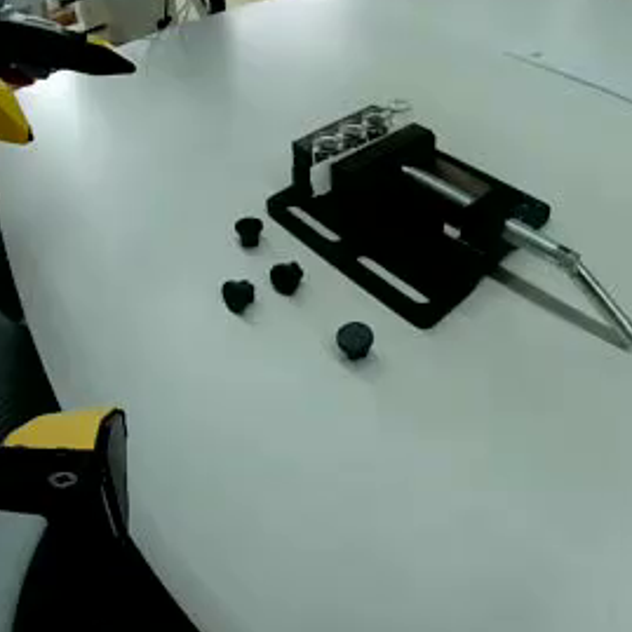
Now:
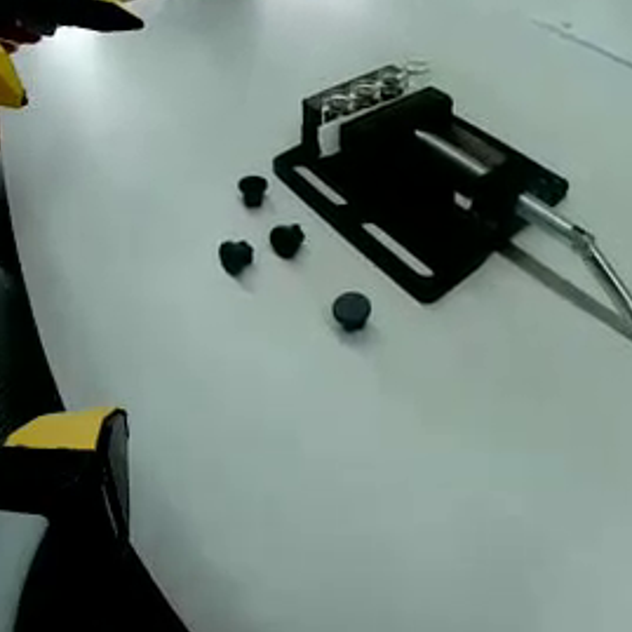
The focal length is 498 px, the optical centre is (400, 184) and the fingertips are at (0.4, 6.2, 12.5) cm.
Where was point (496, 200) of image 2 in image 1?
[484, 228]
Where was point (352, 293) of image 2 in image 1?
[354, 323]
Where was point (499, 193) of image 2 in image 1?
[486, 221]
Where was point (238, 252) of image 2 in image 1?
[240, 291]
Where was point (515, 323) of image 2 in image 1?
[510, 341]
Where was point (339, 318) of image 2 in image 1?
[343, 347]
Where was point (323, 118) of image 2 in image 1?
[313, 159]
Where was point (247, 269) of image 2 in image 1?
[250, 306]
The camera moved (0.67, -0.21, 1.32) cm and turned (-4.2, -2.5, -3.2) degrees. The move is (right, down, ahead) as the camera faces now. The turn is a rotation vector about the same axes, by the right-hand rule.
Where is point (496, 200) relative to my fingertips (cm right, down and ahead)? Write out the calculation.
Match in image 1: (484, 228)
Lens distortion: small
Corrected for the turn = (484, 228) rotated by (4.2, 2.5, 3.2) degrees = (505, 197)
Disparity in x = 505 − 496 = 9 px, too small to triangulate
Depth by eye ≈ 26.6 cm
Right of the camera = (x − centre x) × depth ÷ focal length = (496 − 400) × 26.6 ÷ 498 = 5.1 cm
Down from the camera = (y − centre y) × depth ÷ focal length = (200 − 184) × 26.6 ÷ 498 = 0.9 cm
Offset = (right, down, depth) − fingertips = (5.1, 0.9, 26.6) − (0.4, 6.2, 12.5) = (4.7, -5.3, 14.1) cm
Between the fingers? no
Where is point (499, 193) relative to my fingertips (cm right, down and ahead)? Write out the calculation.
Match in image 1: (486, 221)
Lens distortion: small
Corrected for the turn = (486, 221) rotated by (4.2, 2.5, 3.2) degrees = (507, 190)
Disparity in x = 507 − 499 = 8 px, too small to triangulate
Depth by eye ≈ 26.5 cm
Right of the camera = (x − centre x) × depth ÷ focal length = (499 − 400) × 26.5 ÷ 498 = 5.3 cm
Down from the camera = (y − centre y) × depth ÷ focal length = (193 − 184) × 26.5 ÷ 498 = 0.5 cm
Offset = (right, down, depth) − fingertips = (5.3, 0.5, 26.5) − (0.4, 6.2, 12.5) = (4.9, -5.7, 14.0) cm
Between the fingers? no
